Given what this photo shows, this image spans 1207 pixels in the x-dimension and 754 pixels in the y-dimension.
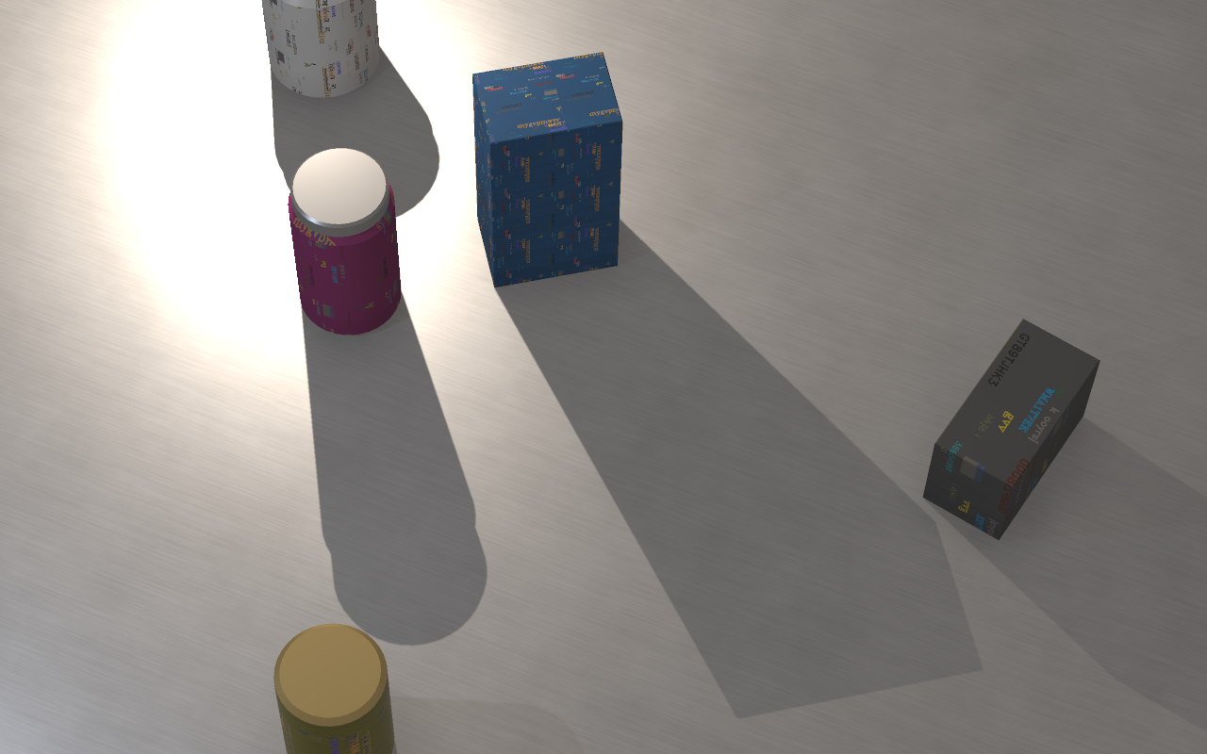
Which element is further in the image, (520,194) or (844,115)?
(844,115)

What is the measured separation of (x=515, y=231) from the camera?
213.4cm

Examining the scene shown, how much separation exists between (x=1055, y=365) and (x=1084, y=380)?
23 millimetres

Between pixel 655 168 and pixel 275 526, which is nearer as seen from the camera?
pixel 275 526

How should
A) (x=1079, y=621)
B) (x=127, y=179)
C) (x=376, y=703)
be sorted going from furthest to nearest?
(x=127, y=179) → (x=1079, y=621) → (x=376, y=703)

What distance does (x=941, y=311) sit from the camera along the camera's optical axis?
7.176 ft

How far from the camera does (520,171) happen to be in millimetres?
2071

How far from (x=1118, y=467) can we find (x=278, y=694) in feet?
2.105

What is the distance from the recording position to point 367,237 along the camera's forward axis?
2.064m

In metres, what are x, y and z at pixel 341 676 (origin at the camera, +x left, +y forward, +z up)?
(0.170, 1.899, -0.195)

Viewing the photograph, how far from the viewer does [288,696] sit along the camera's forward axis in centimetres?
189.1

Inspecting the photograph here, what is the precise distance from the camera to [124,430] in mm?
2121

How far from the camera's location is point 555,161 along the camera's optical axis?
6.795ft

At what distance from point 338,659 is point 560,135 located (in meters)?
0.407

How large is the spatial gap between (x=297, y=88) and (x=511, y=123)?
28.9cm

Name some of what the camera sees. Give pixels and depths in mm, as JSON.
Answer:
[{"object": "can", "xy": [334, 693], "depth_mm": 1893}, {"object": "jar", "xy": [345, 241], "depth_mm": 2061}]

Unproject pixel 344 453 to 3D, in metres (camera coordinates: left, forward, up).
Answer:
(0.187, 2.114, -0.056)

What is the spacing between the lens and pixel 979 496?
80.88 inches
